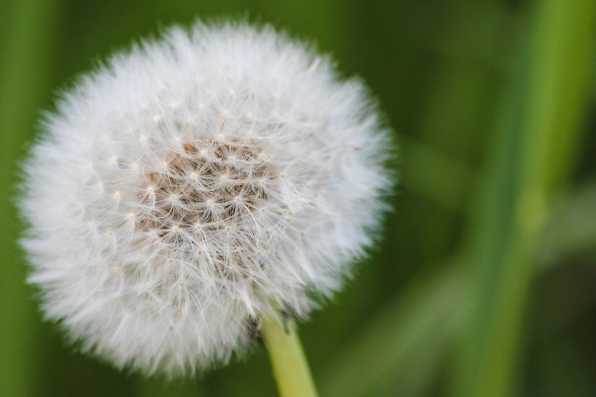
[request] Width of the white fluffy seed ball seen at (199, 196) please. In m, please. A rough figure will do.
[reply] 0.04 m.
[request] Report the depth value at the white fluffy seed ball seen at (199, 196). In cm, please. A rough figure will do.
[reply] 8 cm.
